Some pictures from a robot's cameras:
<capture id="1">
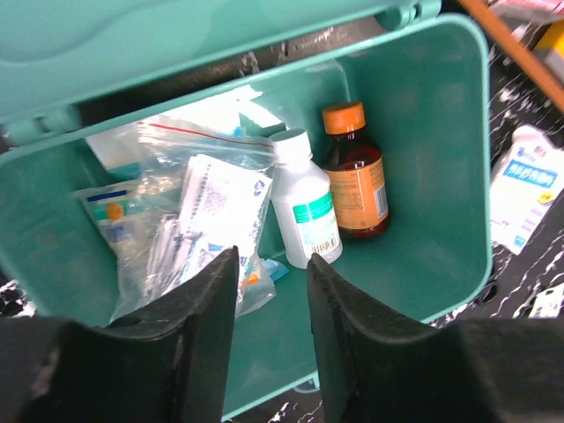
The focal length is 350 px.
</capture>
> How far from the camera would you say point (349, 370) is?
~6.4 cm
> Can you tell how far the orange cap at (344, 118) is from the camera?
~23.7 cm
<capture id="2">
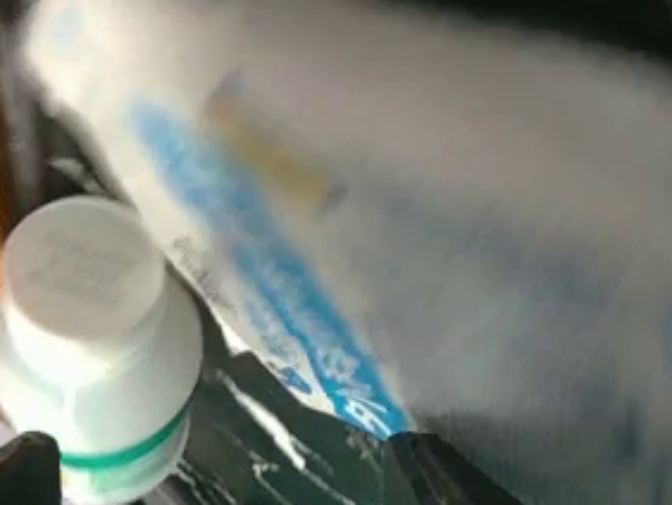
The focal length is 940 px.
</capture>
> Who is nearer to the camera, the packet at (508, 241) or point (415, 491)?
the packet at (508, 241)
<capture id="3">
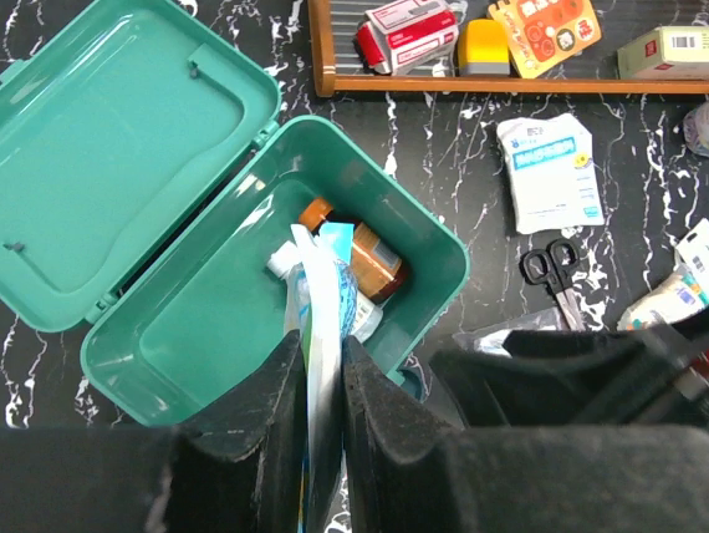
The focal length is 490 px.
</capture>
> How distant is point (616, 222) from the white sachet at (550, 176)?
~9.3 cm
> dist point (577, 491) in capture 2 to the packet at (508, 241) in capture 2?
~4.3 cm
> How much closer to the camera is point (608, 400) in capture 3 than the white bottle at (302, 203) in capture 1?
5.4 cm
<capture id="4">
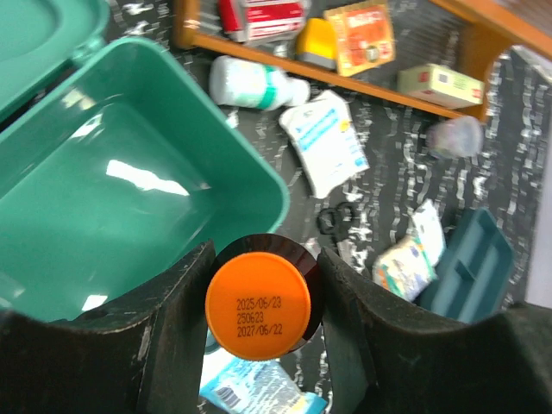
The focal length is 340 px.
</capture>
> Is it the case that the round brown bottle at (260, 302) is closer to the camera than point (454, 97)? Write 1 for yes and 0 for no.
1
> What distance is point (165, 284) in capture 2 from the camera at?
~16.5 cm
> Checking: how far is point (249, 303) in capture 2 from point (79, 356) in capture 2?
~3.8 cm
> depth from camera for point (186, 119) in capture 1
~20.8 cm
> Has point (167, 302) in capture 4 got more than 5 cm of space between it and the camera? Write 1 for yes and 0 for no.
1
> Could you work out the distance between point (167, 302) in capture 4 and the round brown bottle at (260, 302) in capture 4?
~2.9 cm
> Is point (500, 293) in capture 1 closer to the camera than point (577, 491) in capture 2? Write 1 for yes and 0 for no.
0
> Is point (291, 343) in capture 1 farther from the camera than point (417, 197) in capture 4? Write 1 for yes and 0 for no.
0
